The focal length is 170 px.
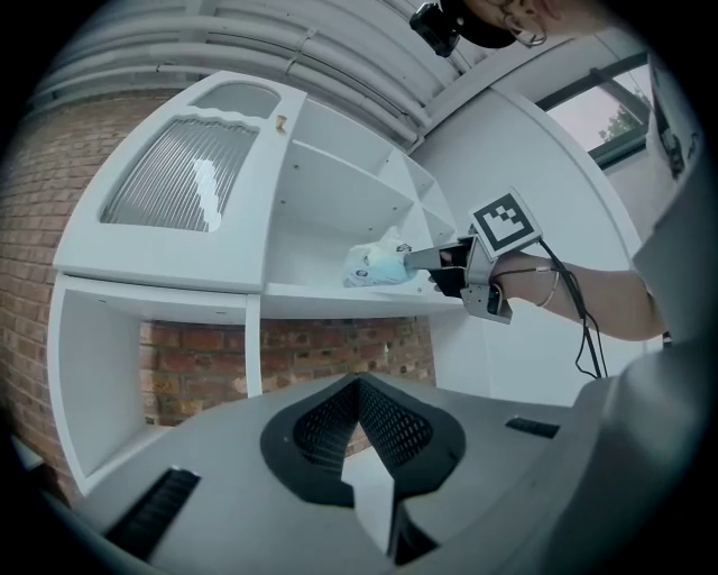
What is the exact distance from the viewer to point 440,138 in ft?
3.369

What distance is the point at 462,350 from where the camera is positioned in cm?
58.9

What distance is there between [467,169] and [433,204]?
1.859 ft

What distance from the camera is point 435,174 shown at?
1.080m

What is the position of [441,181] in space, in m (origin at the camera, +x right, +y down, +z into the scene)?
(0.595, -0.778, 1.043)

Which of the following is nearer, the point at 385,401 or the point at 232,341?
the point at 385,401

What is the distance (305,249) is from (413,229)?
1.077ft

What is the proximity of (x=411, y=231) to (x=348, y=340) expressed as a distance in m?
0.410

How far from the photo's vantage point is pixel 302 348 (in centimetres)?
46.9

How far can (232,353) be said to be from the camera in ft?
1.167

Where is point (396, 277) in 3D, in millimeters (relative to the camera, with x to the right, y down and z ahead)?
(62, -17, 280)

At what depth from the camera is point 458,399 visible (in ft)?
0.218

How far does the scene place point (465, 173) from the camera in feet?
2.950

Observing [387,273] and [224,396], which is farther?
[224,396]

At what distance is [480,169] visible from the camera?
811 mm

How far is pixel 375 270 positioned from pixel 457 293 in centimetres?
13.9

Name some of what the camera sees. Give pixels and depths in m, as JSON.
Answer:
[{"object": "pack", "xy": [376, 266], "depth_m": 0.273}]

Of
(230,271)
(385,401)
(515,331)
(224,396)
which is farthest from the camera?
(515,331)
